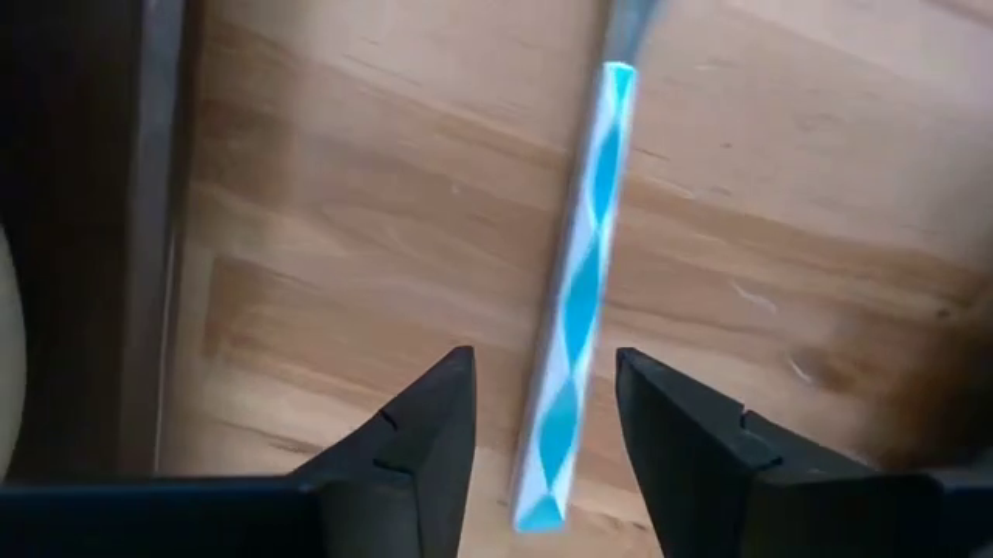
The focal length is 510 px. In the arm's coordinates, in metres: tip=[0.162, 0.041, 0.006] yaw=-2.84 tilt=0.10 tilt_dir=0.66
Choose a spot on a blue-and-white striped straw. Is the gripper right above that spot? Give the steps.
Blue-and-white striped straw: at (577, 279)
Spot straight below the gripper: (553, 316)
Error right in the picture ~ 0.005 m
Error up in the picture ~ 0.010 m
Picture right, in the arm's axes = (cos(yaw), sin(yaw)) = (cos(-2.84), sin(-2.84)) = (-0.955, -0.297)
Picture up, in the arm's axes = (-sin(yaw), cos(yaw)) = (0.297, -0.955)
Move = error right * picture right + error up * picture up = 0.005 * (-0.955, -0.297) + 0.010 * (0.297, -0.955) = (-0.002, -0.011) m
New position = tip + move = (0.162, 0.041) + (-0.002, -0.011) = (0.160, 0.030) m
Distance to move = sqrt((-0.002)**2 + (-0.011)**2) = 0.011 m
Lined up (within 0.02 m)? 0.011 < 0.02, so yes
